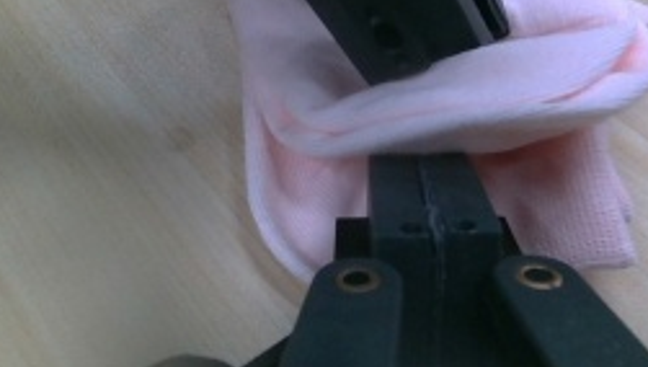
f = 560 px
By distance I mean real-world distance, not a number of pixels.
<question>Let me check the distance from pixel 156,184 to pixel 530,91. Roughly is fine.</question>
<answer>Roughly 3 inches</answer>
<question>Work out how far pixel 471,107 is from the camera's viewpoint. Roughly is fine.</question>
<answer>Roughly 3 inches</answer>
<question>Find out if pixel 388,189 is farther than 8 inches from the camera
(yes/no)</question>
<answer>No</answer>
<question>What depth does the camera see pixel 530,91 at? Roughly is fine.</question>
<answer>Roughly 3 inches</answer>
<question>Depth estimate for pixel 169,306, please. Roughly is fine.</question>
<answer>Roughly 4 inches</answer>
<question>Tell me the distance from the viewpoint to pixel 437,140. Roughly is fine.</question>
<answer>Roughly 4 inches</answer>
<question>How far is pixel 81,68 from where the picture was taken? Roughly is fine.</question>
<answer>Roughly 5 inches</answer>
